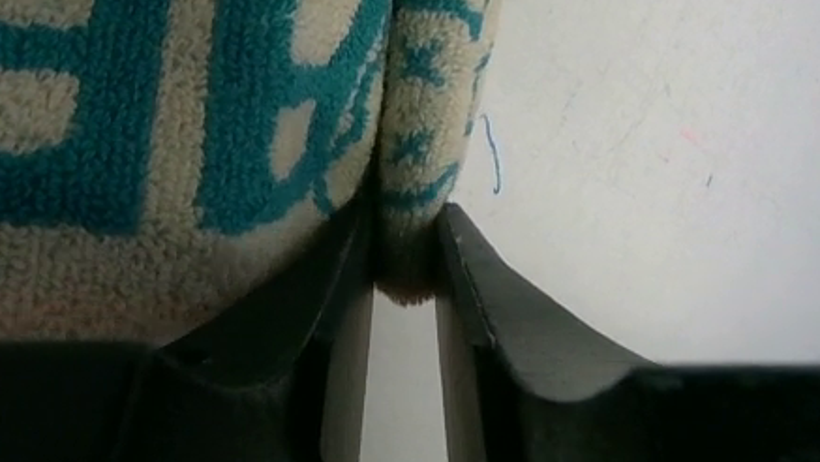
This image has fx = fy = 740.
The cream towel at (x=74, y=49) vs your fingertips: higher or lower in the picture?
Higher
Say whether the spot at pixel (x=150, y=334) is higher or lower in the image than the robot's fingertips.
Lower
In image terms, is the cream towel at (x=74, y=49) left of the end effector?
Yes
